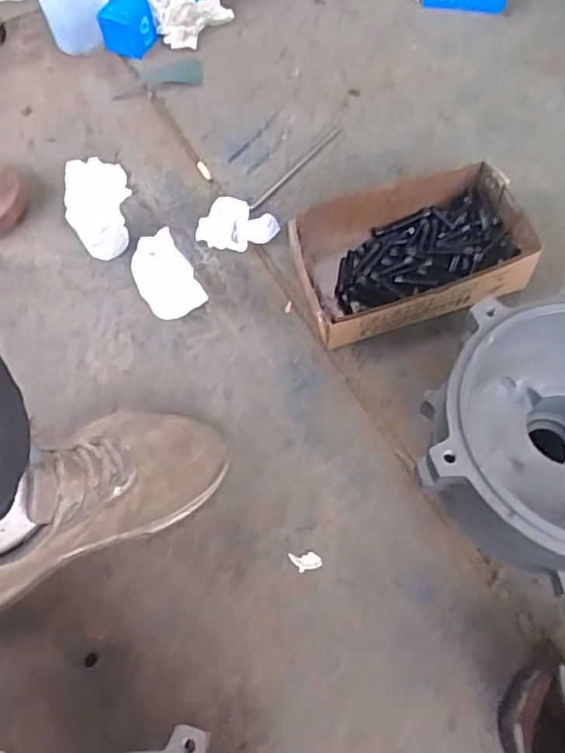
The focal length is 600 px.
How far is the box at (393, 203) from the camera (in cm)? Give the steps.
Opposite edges: (302, 287), (527, 217)
Real size ~ 25.8 cm
Size in pixels = sqrt((527 - 302)**2 + (287 - 217)**2) = 236 px
Distance = focal length * real size / size in pixels = 600 * 25.8 / 236 = 65.6 cm
